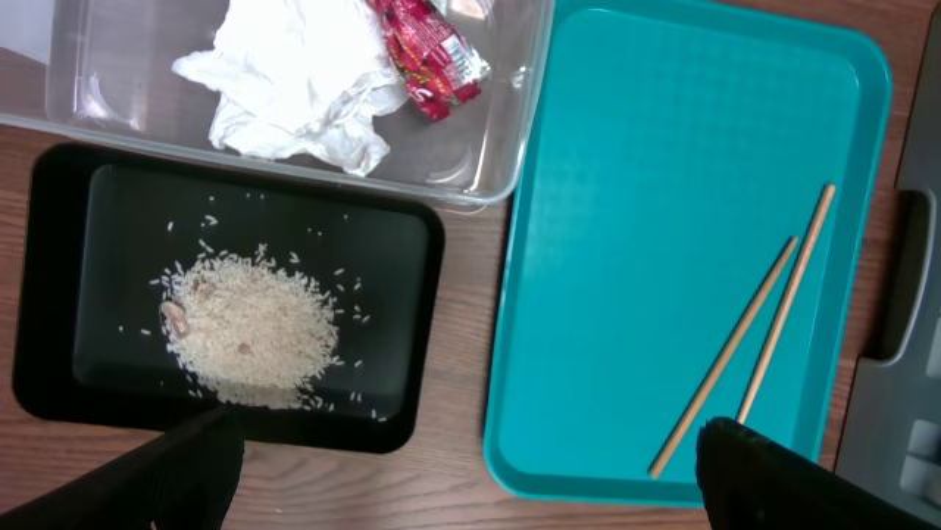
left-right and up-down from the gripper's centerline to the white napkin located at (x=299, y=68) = left: 12.1 centimetres / up: 5.0 centimetres
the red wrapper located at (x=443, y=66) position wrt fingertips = left: 2.1 centimetres / up: 5.0 centimetres / forward: 29.7 centimetres
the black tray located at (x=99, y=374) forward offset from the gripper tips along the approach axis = 21.5 centimetres
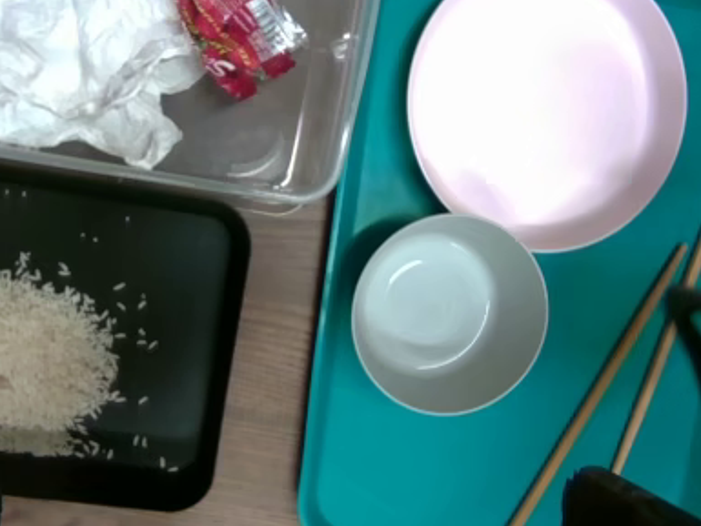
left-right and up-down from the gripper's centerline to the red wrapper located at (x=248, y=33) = left: 2.1 centimetres / up: 5.0 centimetres
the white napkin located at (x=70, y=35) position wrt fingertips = left: 12.1 centimetres / up: 5.0 centimetres / forward: 28.6 centimetres
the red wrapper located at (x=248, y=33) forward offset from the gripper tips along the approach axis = 29.8 centimetres
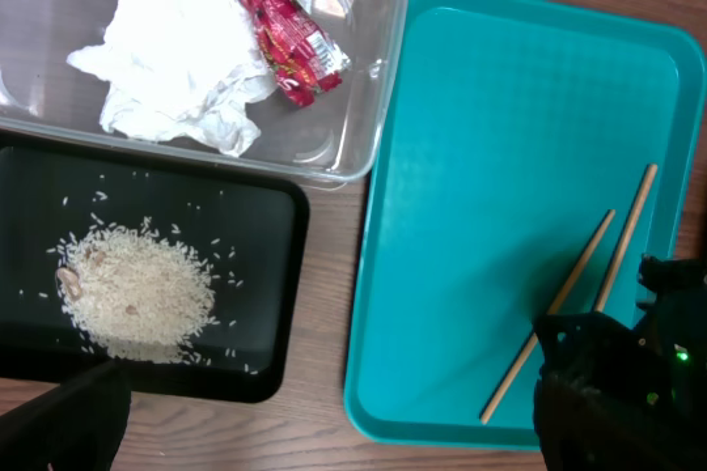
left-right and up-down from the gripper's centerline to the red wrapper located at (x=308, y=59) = left: 2.1 centimetres / up: 5.0 centimetres
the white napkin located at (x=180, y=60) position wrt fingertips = left: 12.1 centimetres / up: 5.0 centimetres / forward: 28.6 centimetres
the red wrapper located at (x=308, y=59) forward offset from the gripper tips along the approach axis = 29.8 centimetres
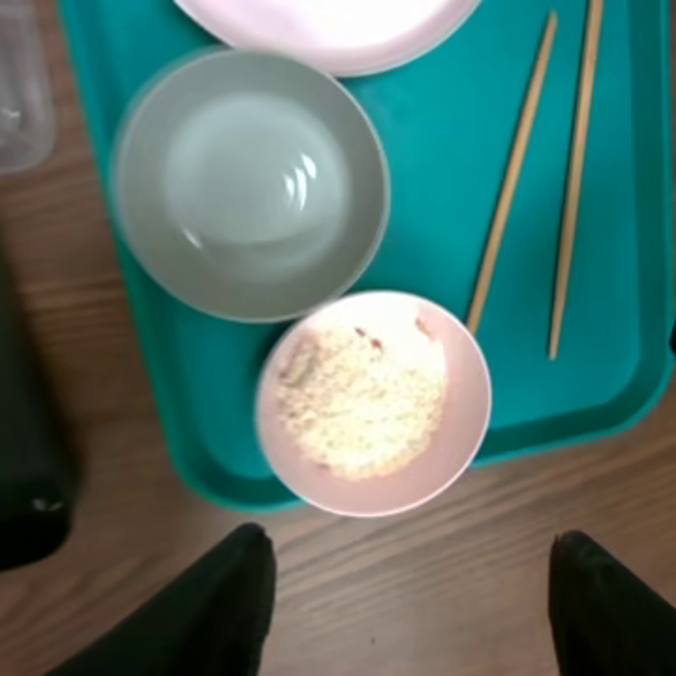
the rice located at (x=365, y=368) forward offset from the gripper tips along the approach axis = 22.8 centimetres
